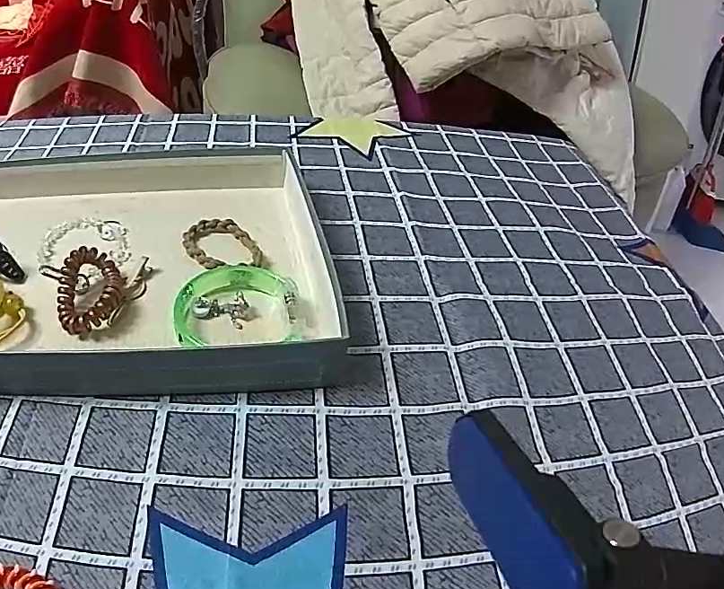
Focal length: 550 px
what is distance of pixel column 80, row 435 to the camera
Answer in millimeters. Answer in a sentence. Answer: The distance from the camera to pixel column 80, row 435 is 237 millimeters.
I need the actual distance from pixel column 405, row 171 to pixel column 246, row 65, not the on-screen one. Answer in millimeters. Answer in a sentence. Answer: The Euclidean distance from pixel column 405, row 171 to pixel column 246, row 65 measures 489 millimeters.
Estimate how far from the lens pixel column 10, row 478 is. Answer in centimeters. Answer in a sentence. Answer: Along the camera's viewing axis, pixel column 10, row 478 is 20.8 centimeters out.
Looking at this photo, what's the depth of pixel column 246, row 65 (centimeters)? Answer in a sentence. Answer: The camera is separated from pixel column 246, row 65 by 83.7 centimeters.
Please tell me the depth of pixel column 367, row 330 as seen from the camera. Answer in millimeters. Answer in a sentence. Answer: Seen from the camera, pixel column 367, row 330 lies at a depth of 327 millimeters.
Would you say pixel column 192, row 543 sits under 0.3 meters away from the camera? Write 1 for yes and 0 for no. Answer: 1
